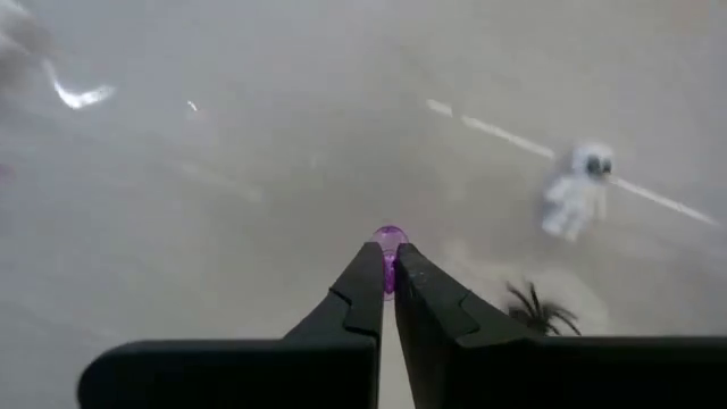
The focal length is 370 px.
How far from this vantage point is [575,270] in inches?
5.79

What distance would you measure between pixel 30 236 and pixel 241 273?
9.3 centimetres

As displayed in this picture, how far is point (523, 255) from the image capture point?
147 millimetres

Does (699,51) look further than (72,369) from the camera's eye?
No

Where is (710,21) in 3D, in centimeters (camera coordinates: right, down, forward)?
(12.4, -6.5, 13.0)

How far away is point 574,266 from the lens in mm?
147

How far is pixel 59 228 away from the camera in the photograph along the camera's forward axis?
15.6 centimetres

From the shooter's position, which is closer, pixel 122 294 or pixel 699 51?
pixel 699 51

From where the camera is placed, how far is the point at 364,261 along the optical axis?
0.092 metres

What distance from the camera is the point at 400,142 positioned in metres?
0.142

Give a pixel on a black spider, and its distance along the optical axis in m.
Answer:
[542, 309], 0.150 m

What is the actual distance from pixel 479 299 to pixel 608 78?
0.113 meters

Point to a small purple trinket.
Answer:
(389, 241)

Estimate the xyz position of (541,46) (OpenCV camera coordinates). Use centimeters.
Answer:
(6.6, -5.8, 13.4)

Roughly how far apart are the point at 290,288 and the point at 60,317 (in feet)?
0.345

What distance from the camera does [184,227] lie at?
0.152 metres

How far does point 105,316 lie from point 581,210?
8.01 inches

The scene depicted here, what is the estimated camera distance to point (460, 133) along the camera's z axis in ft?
0.462
